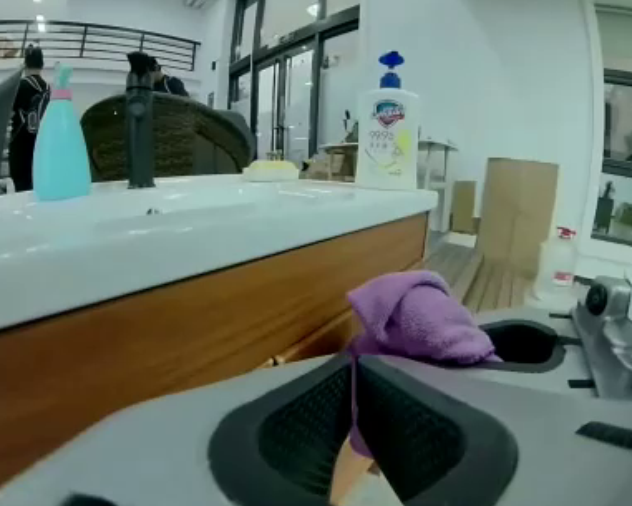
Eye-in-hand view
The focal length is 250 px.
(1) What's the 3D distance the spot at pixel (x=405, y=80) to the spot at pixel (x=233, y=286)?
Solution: ~275 cm
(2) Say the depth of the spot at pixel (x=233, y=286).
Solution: ~13 cm
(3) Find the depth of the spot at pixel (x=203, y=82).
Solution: ~443 cm
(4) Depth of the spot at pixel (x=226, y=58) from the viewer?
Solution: ~409 cm
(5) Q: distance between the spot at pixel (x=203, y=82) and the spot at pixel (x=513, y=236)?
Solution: ~599 cm
